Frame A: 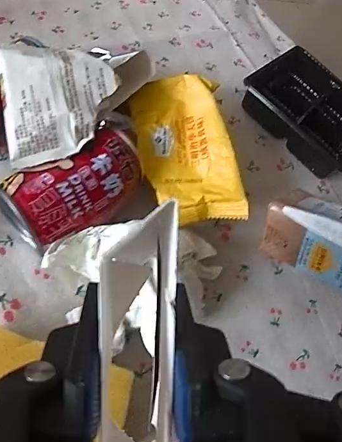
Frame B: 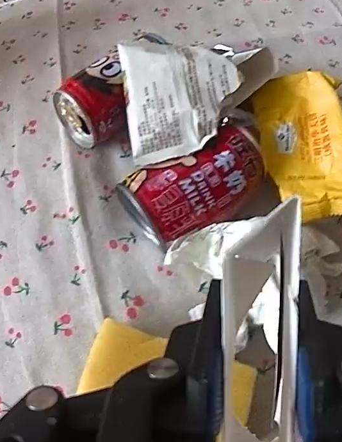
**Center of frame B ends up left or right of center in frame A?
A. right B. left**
B

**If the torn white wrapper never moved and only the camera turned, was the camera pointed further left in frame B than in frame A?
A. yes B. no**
A

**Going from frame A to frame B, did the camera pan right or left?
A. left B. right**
A

